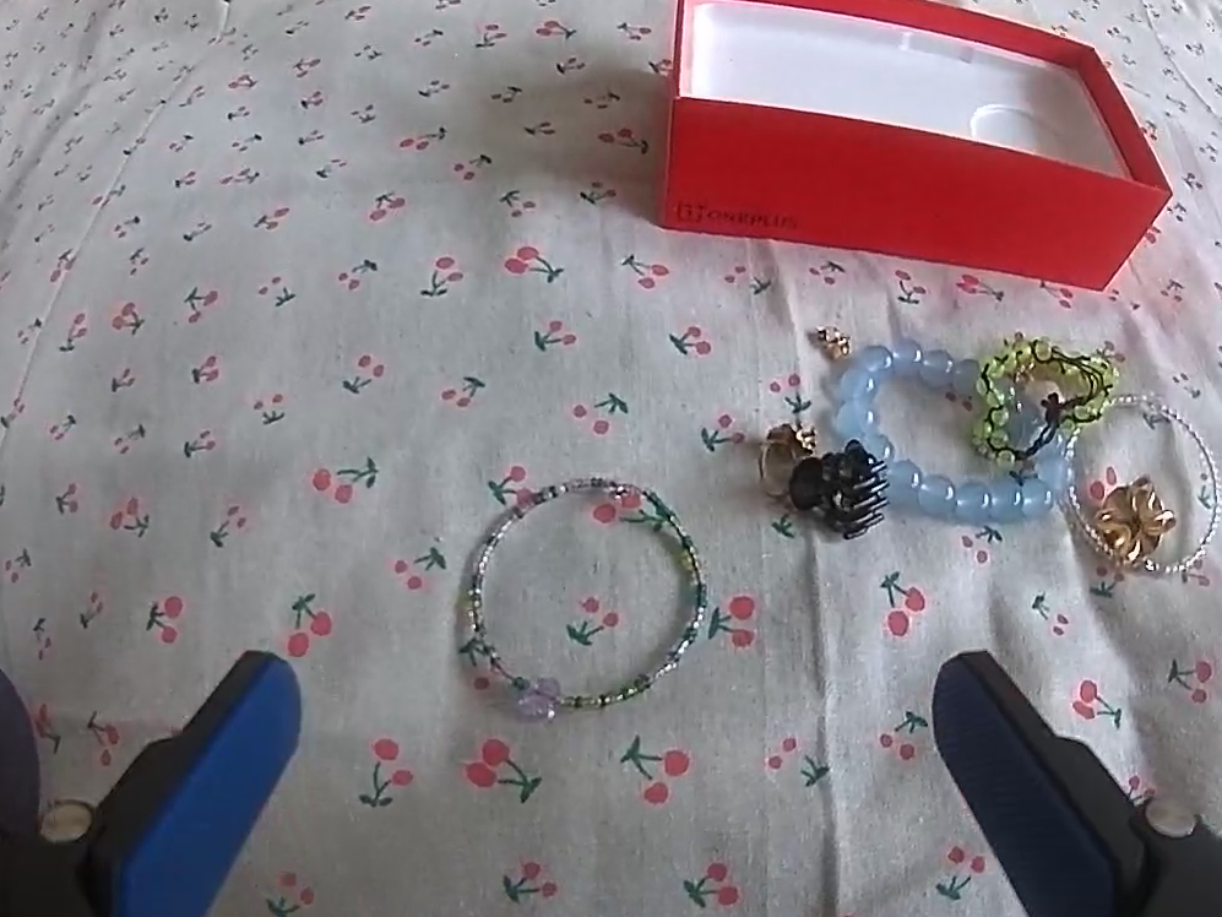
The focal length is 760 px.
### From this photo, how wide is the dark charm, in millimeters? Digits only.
25

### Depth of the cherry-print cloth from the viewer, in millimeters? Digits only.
241

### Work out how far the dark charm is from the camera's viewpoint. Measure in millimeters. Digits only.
187

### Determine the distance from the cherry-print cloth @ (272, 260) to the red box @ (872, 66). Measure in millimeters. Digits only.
229

